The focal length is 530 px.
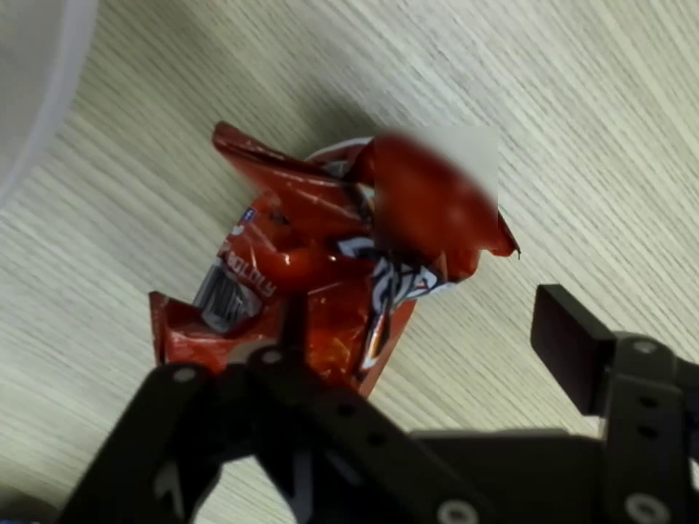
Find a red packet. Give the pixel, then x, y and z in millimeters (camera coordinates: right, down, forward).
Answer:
[320, 254], at (-9, -2, 167)

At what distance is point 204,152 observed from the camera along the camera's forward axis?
0.651ft

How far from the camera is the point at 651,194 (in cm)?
22.9

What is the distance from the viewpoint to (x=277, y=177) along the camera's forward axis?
0.530 feet

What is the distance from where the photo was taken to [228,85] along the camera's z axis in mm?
189

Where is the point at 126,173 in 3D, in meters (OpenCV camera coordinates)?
(-0.084, -0.033, 0.198)

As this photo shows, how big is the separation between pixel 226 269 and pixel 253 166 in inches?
1.38

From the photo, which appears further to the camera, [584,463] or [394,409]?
[394,409]

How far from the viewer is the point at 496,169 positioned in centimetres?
21.6

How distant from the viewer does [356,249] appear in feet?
0.546

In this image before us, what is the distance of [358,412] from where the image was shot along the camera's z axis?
95mm

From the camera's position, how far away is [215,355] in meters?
0.162

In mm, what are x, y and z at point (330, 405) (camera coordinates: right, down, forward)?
(-4, 26, 97)

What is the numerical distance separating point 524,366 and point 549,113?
12.0 centimetres

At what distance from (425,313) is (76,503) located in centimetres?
17.9

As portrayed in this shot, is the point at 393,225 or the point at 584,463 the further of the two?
the point at 393,225

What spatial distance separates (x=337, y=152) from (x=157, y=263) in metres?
0.089

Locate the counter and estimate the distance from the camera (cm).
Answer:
[598, 130], 21.4 cm
